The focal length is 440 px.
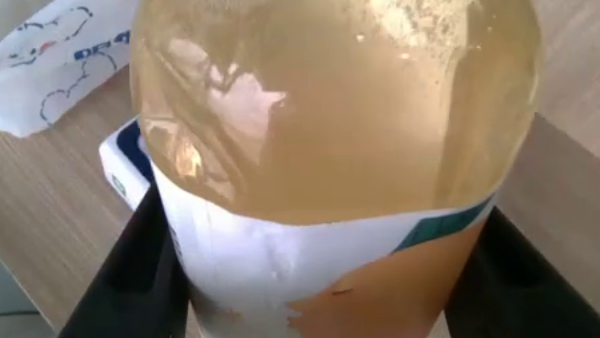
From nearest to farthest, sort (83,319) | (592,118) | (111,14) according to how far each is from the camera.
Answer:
(83,319)
(111,14)
(592,118)

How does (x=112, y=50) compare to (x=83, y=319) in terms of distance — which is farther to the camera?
(x=112, y=50)

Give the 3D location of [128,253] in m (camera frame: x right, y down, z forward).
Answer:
(-0.034, 0.017, 0.084)

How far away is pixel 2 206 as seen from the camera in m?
0.345

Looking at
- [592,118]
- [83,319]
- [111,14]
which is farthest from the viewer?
[592,118]

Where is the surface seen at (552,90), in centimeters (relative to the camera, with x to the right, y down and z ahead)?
(25.1, -7.8, 45.6)

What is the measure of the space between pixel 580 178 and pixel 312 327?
48.1 cm

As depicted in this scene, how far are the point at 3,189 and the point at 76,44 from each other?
14.3cm

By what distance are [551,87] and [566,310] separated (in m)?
0.444

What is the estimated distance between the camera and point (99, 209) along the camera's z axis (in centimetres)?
35.9

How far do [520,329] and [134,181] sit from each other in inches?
11.51

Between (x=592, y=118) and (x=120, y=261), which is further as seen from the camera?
(x=592, y=118)

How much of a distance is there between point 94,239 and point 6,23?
0.202 meters

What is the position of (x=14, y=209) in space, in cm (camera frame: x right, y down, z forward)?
(-23.9, 3.3, 34.5)

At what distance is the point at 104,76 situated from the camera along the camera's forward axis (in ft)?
1.232

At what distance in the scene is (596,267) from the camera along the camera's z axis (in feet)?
1.376

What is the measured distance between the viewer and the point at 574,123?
0.463 m

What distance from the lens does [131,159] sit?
31.9 cm

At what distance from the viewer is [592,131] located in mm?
455

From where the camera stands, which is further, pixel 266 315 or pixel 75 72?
pixel 75 72

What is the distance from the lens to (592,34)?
404 millimetres

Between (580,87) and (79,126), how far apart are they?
0.476 meters

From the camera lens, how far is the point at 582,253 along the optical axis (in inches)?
16.67
